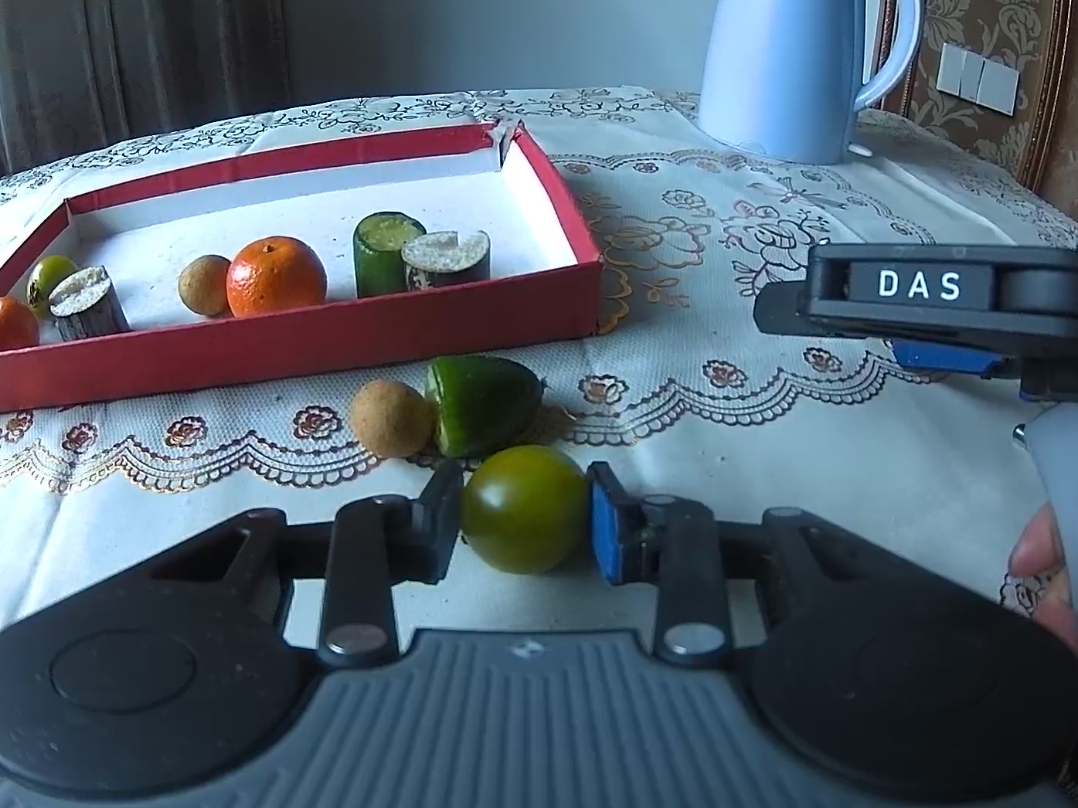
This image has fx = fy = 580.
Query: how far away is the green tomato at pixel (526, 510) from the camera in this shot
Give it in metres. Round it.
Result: About 0.13 metres.
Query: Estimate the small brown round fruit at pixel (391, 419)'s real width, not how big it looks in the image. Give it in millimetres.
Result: Around 28 millimetres across.
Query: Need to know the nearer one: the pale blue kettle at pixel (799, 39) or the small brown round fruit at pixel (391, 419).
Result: The small brown round fruit is closest.
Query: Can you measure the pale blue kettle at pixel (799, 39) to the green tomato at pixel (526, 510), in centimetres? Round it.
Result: Roughly 46 centimetres.
